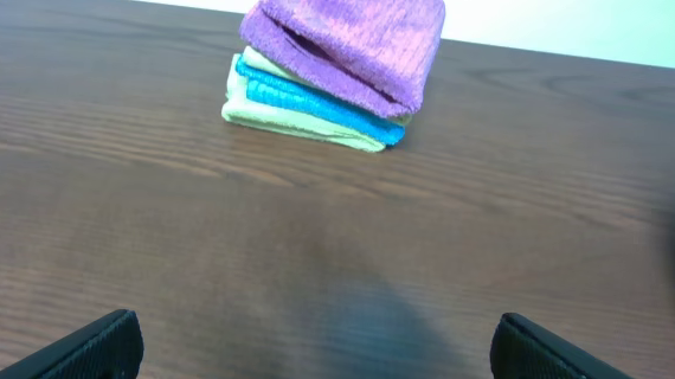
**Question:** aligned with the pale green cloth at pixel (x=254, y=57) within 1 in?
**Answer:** Nope

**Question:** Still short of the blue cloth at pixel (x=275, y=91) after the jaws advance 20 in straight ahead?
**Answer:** Nope

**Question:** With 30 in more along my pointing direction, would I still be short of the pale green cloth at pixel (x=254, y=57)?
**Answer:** Nope

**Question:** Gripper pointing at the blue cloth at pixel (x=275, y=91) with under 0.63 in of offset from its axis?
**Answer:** Nope

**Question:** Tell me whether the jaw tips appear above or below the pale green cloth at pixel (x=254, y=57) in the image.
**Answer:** Below

